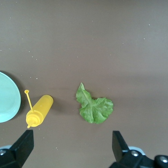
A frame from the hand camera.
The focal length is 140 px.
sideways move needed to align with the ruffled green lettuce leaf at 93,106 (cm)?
5.3 cm to the right

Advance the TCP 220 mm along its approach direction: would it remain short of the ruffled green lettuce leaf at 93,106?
Yes

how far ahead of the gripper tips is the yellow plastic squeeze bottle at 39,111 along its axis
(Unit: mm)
208 mm

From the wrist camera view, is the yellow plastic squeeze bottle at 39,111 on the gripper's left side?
Yes

